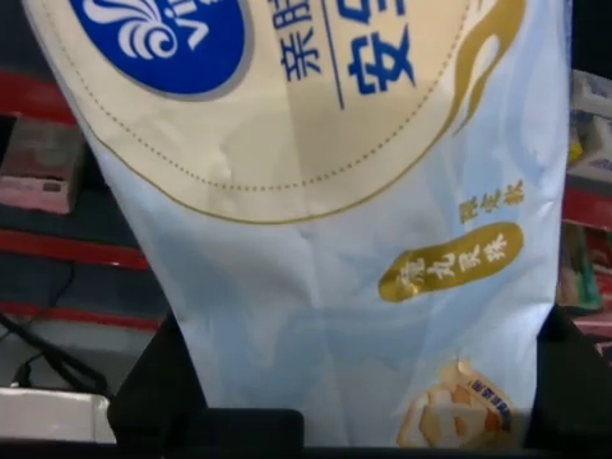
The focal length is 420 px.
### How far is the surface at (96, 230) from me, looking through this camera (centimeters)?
75 centimeters

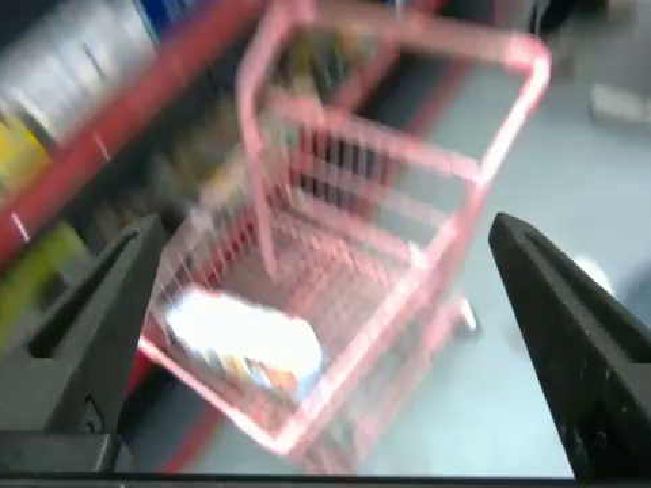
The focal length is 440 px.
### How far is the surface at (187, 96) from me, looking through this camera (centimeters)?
107 centimeters

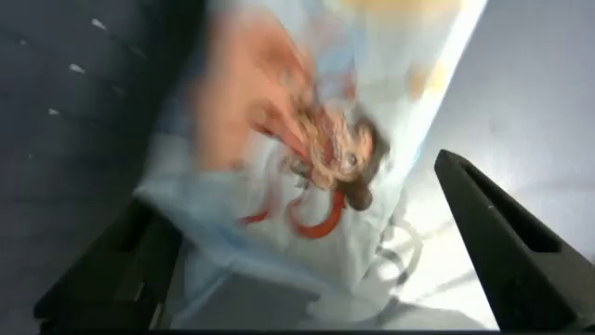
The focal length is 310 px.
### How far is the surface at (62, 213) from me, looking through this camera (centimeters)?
19 centimeters

